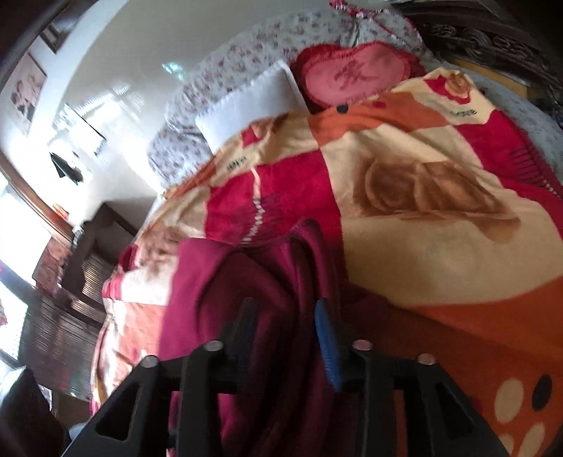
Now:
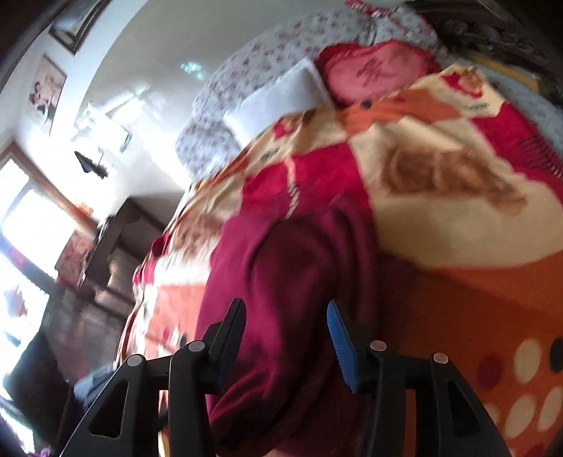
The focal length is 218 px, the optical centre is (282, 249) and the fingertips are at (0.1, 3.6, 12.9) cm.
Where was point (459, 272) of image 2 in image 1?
[440, 308]
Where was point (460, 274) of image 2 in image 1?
[441, 311]
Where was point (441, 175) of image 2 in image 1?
[422, 191]
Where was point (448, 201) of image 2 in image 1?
[430, 223]
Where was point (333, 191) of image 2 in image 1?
[301, 207]
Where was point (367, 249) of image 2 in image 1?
[328, 284]
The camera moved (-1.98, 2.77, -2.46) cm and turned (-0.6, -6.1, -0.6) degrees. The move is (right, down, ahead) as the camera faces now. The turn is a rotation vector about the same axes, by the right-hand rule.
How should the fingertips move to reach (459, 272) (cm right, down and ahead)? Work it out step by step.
In image 1: (440, 308)
Lens distortion: too large to triangulate
Depth ≈ 14.7 cm
Right of the camera ≈ 15.8 cm
Down from the camera ≈ 2.0 cm
From the fingertips = (right, down, depth) − fingertips = (15.8, 2.0, 14.7) − (0.1, 3.6, 12.9) = (15.7, -1.6, 1.8) cm
Between the fingers? no
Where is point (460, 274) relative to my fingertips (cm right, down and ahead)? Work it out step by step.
In image 1: (441, 311)
Lens distortion: too large to triangulate
Depth ≈ 14.6 cm
Right of the camera ≈ 16.0 cm
Down from the camera ≈ 2.2 cm
From the fingertips = (right, down, depth) − fingertips = (16.0, 2.2, 14.6) − (0.1, 3.6, 12.9) = (15.9, -1.4, 1.7) cm
Between the fingers? no
